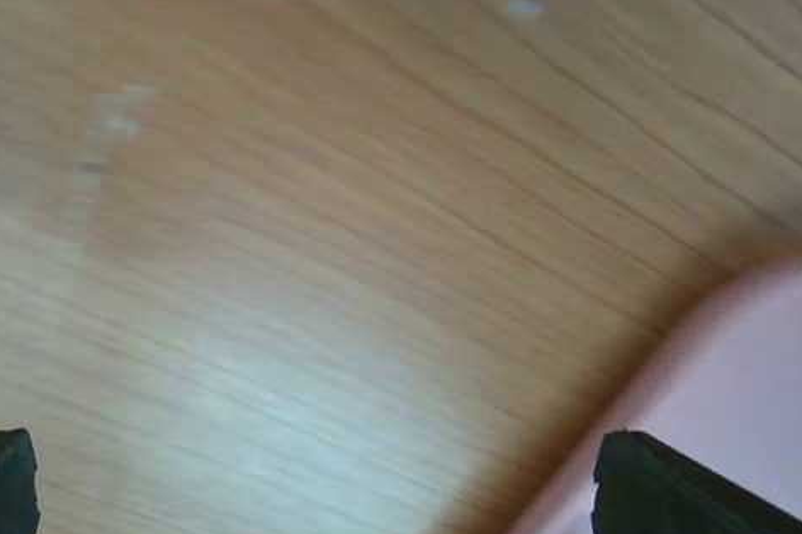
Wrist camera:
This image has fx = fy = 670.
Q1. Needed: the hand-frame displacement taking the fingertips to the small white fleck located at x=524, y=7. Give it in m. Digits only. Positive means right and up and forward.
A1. (0.038, 0.058, 0.055)

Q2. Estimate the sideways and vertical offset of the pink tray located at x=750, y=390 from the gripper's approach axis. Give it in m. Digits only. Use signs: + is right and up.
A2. (0.106, -0.031)

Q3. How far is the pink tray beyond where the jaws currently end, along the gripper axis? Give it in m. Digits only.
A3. 0.059

